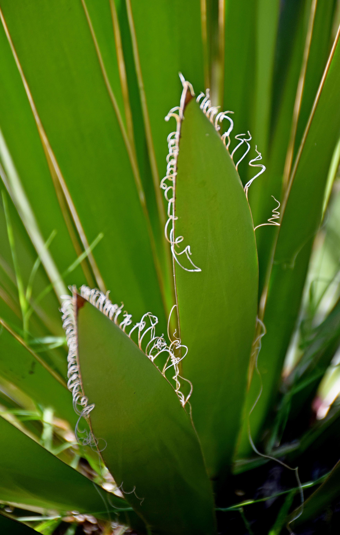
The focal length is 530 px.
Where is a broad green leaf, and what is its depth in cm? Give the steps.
Position in the image: (214, 285)
Edge pixels: (193, 98), (222, 467)
Size in the image = √((222 - 193)² + (467 - 98)²) = 370 px
True size ≈ 15.0 cm
Distance = focal length × true size / size in the image = 530 × 15.0 / 370 = 21.5 cm
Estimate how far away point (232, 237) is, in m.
0.206
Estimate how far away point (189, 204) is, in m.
0.194
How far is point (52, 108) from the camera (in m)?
0.300
